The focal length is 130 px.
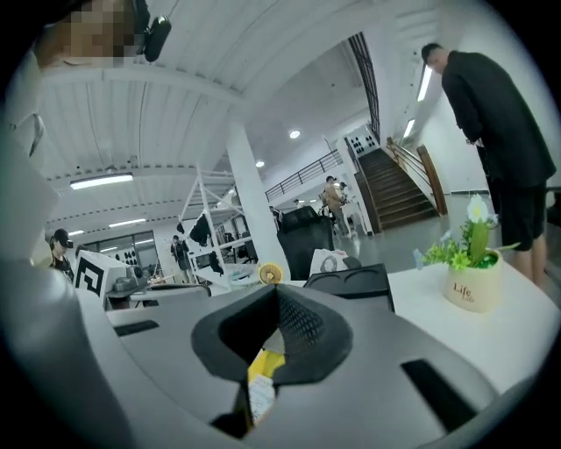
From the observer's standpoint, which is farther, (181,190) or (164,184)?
(181,190)

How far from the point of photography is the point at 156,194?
282.3cm

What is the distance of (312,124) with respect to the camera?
5.628 meters

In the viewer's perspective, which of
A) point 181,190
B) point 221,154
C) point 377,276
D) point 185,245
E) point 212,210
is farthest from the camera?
point 181,190

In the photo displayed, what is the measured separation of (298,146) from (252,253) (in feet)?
24.087

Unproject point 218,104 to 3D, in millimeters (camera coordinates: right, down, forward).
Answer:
(-860, -1661, 1424)

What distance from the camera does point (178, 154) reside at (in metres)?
2.020

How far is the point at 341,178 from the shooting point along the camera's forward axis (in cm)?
581.8

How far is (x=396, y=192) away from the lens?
254.5 centimetres

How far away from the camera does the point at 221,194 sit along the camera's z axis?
7.015ft

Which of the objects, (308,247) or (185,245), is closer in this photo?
(308,247)

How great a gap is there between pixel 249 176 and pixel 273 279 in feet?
4.801

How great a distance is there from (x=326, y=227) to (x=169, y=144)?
107.29 inches

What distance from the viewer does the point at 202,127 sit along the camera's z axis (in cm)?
169.6

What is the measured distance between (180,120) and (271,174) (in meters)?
7.306

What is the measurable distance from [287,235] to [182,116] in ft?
7.152

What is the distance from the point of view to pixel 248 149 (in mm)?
1704

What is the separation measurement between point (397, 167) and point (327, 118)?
13.939 feet

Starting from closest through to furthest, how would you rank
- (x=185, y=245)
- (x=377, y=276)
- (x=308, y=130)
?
(x=377, y=276) → (x=185, y=245) → (x=308, y=130)

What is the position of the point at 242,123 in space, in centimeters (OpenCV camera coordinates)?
(-54.8, -146.2, 167.1)

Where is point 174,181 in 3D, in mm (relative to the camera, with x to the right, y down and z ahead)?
(-2590, -1006, 2723)

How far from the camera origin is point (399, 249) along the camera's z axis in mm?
1352
